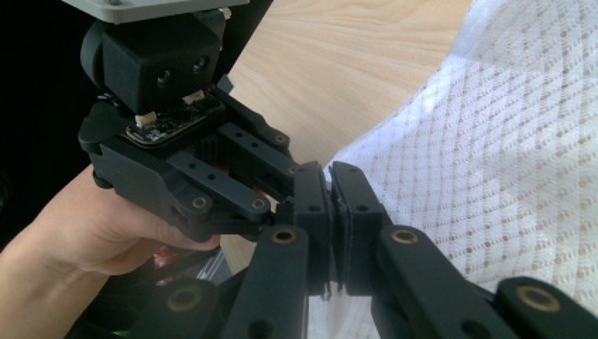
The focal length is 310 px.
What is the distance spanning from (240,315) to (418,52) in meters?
0.198

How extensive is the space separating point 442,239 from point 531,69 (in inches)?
3.38

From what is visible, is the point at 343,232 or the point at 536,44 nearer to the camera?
the point at 343,232

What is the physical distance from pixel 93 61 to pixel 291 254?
0.112 m

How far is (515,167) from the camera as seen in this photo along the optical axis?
13.1cm

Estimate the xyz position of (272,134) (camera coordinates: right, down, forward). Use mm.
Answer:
(-13, -18, 161)

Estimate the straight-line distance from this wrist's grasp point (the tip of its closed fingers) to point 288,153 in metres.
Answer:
0.054

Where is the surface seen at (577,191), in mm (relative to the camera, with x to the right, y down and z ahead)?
(103, 8, 112)

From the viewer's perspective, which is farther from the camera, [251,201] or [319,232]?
[251,201]

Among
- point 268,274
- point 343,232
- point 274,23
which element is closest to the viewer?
point 268,274

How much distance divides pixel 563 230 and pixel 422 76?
0.371 ft

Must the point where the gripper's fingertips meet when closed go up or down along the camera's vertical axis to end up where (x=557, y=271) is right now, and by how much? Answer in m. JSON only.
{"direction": "down", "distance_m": 0.031}

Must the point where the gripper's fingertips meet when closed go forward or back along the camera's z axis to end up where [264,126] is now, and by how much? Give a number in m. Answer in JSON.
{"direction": "forward", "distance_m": 0.053}

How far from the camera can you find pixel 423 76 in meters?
0.188

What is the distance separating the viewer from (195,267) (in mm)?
1400

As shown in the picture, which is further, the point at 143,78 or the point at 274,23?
the point at 274,23

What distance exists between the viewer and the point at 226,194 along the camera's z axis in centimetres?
11.7

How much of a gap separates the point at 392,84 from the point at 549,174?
108mm

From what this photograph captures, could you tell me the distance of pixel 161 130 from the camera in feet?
0.443

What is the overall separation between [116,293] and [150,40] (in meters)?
1.386

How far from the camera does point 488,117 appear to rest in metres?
0.145

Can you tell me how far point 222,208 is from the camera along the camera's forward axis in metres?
0.120

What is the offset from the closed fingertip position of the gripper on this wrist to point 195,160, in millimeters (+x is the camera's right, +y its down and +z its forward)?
(-52, -10, 16)

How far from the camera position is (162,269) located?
134.8cm

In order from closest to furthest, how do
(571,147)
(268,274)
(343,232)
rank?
(268,274) → (343,232) → (571,147)

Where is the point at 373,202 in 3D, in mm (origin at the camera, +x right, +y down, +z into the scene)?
(19, 9, 78)

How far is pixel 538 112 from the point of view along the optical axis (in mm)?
130
